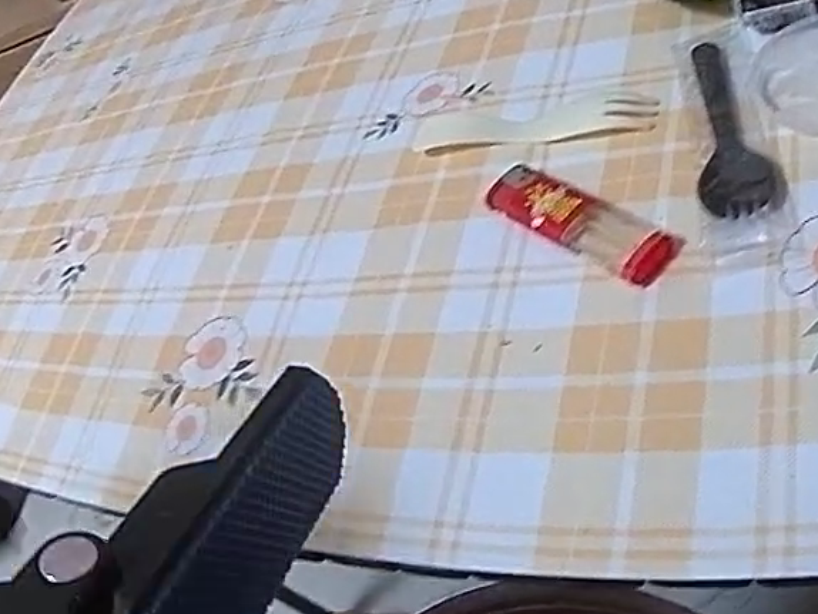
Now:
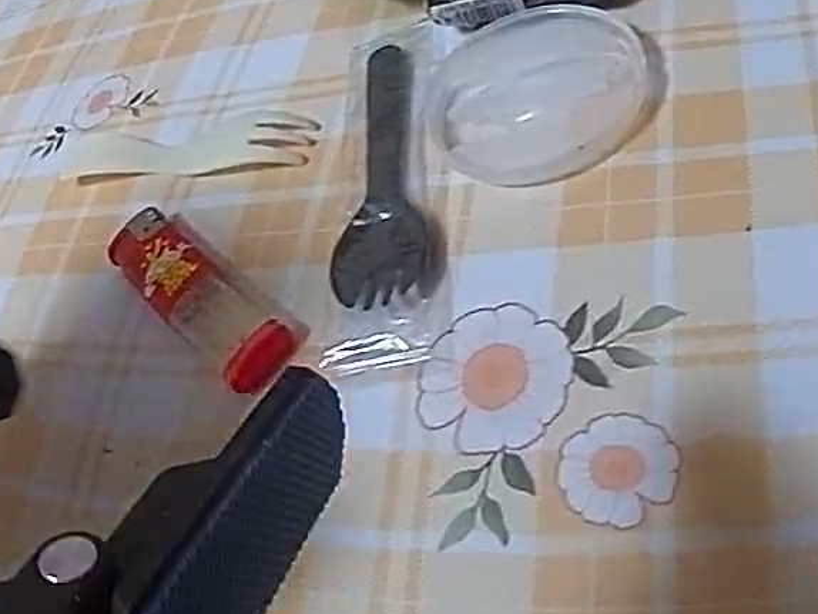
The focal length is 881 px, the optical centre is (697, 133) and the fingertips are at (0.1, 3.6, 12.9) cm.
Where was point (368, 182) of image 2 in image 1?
[715, 137]
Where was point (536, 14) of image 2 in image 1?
out of view
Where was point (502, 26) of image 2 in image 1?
[799, 27]
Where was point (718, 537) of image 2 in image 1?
out of view
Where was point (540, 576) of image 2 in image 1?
out of view
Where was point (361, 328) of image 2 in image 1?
[728, 234]
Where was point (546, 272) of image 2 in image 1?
out of view
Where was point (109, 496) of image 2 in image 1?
[512, 375]
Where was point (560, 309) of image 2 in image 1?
out of view
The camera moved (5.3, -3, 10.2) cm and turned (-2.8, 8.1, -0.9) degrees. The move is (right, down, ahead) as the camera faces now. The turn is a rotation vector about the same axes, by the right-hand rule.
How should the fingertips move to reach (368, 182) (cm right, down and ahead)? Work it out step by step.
Match in image 1: (715, 137)
Lens distortion: too large to triangulate
Depth ~ 24.3 cm
Right of the camera ~ -9.5 cm
Down from the camera ~ 1.4 cm
Offset = (right, down, depth) - fingertips = (-9.5, 1.4, 24.3) - (0.1, 3.6, 12.9) = (-9.6, -2.2, 11.4) cm
Between the fingers? no
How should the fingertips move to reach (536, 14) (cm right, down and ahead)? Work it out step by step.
Match in image 1: out of view, so can't triangulate
Depth ~ 27.4 cm
Right of the camera = (x - centre x) * depth / focal length = (536 - 697) * 27.4 / 881 = -5.0 cm
Down from the camera = (y - centre y) * depth / focal length = (14 - 133) * 27.4 / 881 = -3.7 cm
Offset = (right, down, depth) - fingertips = (-5.0, -3.7, 27.4) - (0.1, 3.6, 12.9) = (-5.1, -7.3, 14.5) cm
Between the fingers? no
